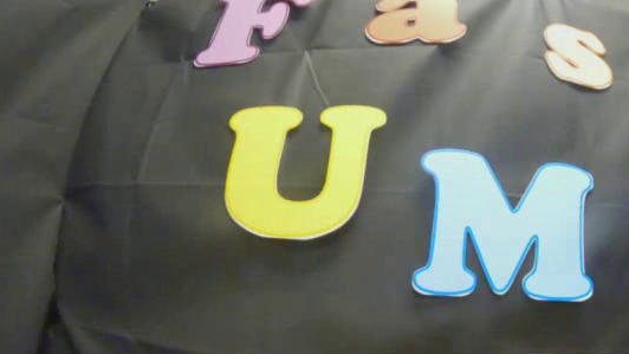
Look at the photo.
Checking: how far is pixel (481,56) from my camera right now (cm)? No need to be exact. 86
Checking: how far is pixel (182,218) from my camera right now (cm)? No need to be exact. 85
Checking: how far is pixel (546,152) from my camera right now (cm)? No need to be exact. 75
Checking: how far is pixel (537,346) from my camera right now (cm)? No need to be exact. 61
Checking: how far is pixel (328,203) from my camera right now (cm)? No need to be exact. 80
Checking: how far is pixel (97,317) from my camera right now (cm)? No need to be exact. 81
